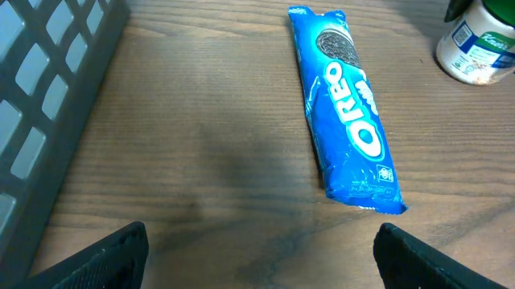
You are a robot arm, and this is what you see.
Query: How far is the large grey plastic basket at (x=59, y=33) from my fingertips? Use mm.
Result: 157
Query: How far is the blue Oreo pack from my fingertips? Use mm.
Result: 128
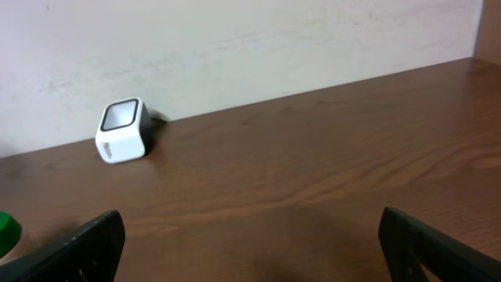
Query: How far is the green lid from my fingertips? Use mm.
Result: 318
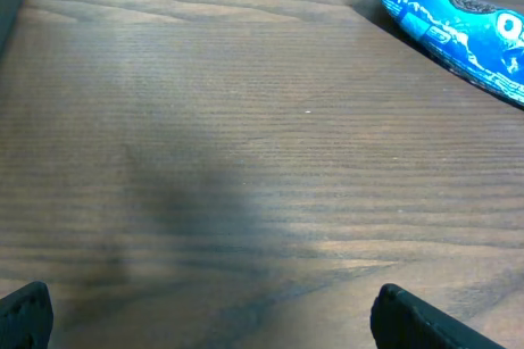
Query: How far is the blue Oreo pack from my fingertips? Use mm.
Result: 259
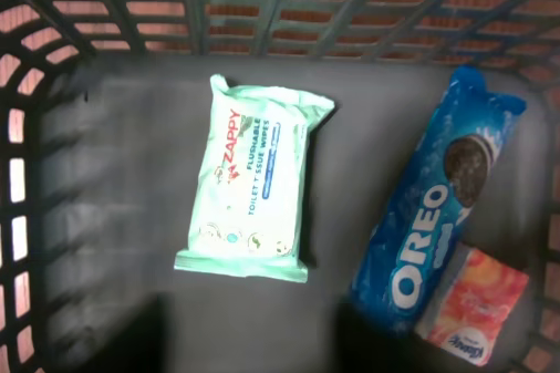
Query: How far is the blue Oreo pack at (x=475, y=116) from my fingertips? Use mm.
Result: 221
